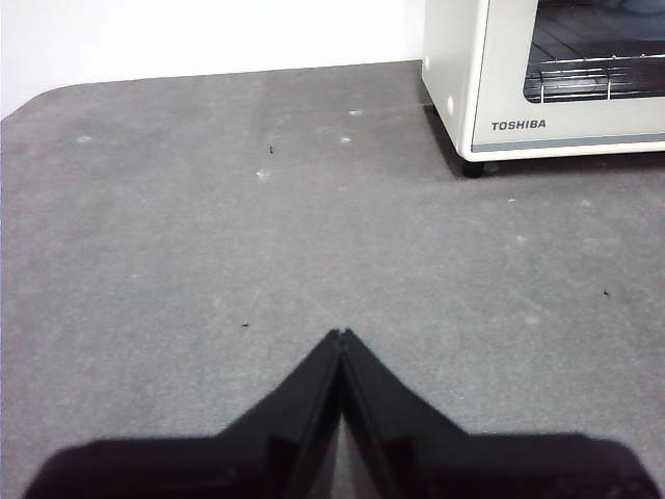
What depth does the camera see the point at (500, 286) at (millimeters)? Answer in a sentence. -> The point at (500, 286) lies at roughly 297 millimeters from the camera.
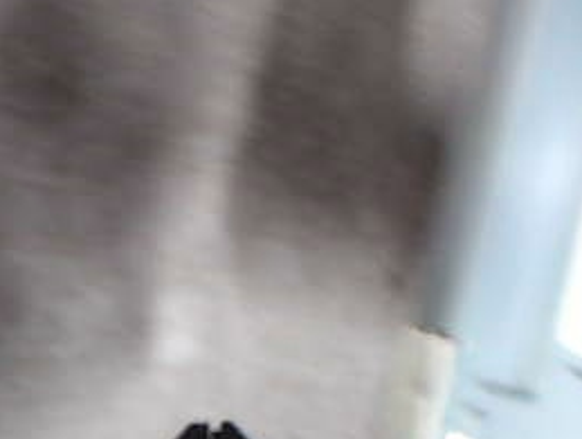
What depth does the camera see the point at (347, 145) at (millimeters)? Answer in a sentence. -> The point at (347, 145) lies at roughly 180 millimeters from the camera.
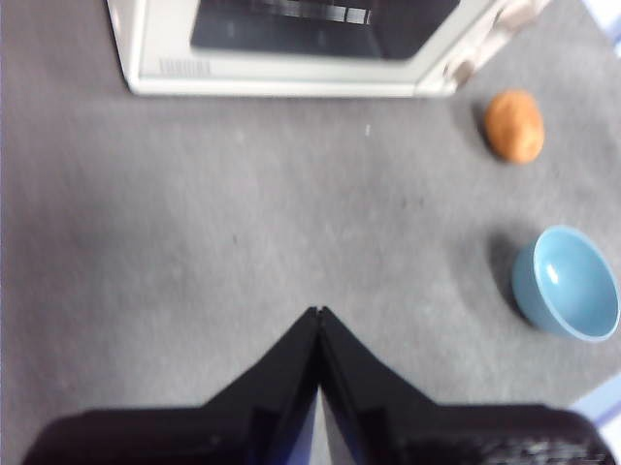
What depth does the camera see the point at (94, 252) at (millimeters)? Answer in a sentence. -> The point at (94, 252) lies at roughly 325 millimeters from the camera.
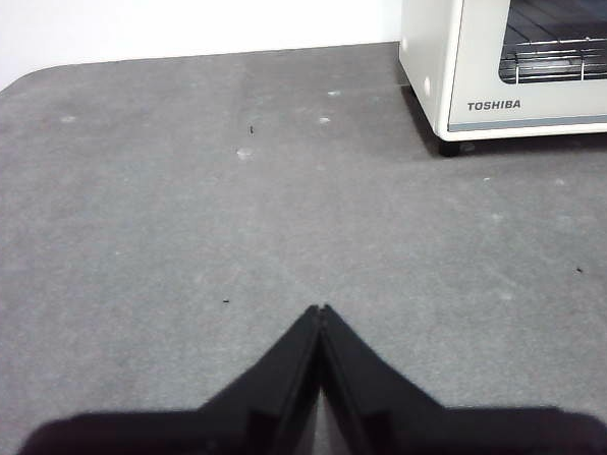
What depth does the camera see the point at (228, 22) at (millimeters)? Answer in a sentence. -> The point at (228, 22) lies at roughly 669 millimeters from the camera.
